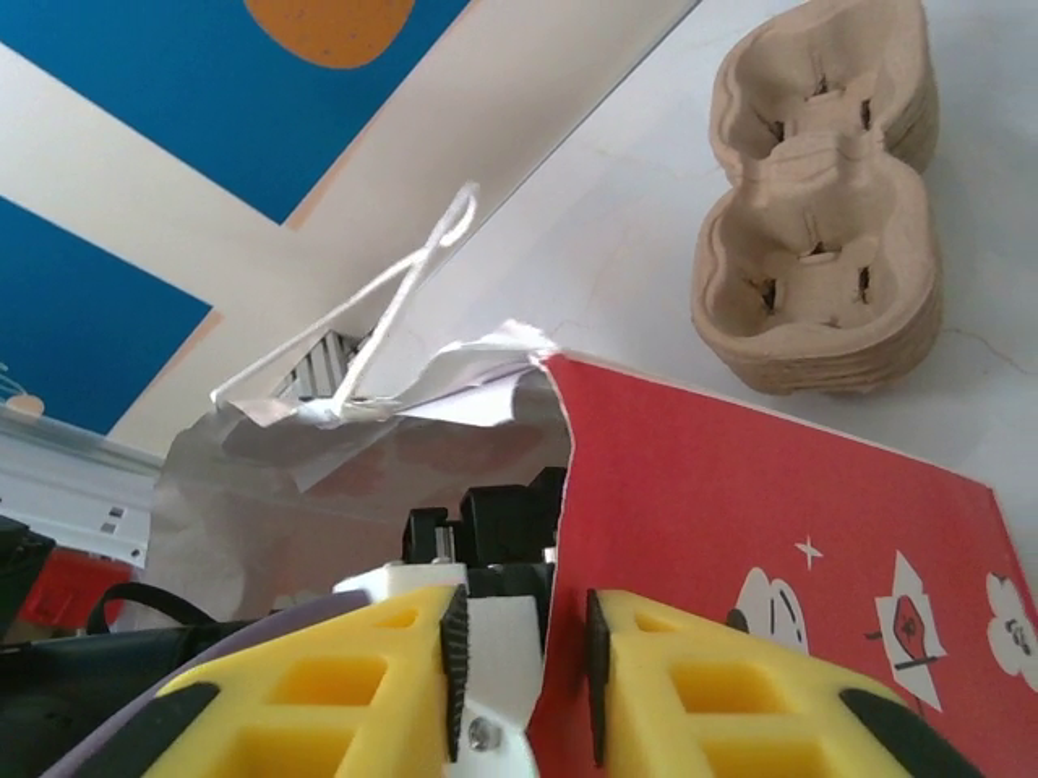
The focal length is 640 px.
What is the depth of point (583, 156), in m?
0.60
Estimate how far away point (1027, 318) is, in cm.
31.0
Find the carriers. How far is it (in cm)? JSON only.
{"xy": [819, 211], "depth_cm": 31.9}
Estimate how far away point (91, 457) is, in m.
0.70
